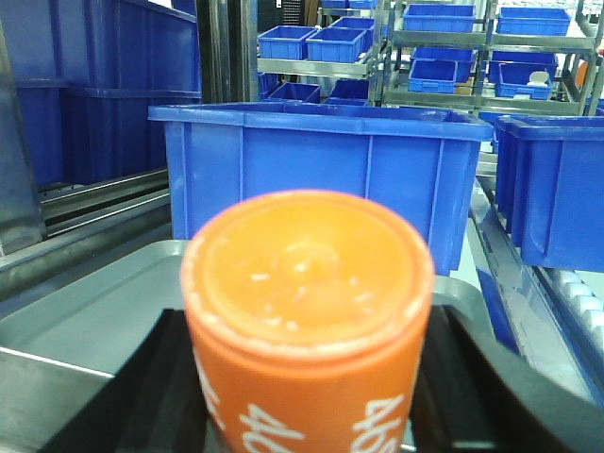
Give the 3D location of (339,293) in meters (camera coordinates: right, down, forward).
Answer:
(0.006, 0.014, 0.079)

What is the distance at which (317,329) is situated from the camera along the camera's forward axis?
7.4 centimetres

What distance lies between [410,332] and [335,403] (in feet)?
0.054

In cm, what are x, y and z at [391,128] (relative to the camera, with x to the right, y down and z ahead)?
(8.6, -8.0, 45.5)

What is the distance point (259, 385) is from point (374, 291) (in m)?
0.024

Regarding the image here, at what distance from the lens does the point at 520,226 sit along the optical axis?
604mm

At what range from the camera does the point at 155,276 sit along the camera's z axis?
0.479 meters

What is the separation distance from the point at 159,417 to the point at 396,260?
0.048 metres

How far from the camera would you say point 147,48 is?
2.976 feet

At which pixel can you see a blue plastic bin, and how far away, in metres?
(321, 160), 0.493 metres

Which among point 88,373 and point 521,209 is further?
point 521,209

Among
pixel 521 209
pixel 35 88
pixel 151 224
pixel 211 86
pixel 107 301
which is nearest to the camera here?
pixel 107 301

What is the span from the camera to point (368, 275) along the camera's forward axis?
0.082 metres

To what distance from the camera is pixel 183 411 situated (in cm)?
8.1

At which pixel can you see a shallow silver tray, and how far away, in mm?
(105,302), 420 mm

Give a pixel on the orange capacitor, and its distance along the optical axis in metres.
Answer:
(307, 312), 0.076 metres

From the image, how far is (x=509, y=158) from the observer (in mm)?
668

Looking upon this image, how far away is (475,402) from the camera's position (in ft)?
0.266

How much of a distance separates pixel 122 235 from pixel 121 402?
561 millimetres

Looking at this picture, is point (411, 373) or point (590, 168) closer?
point (411, 373)
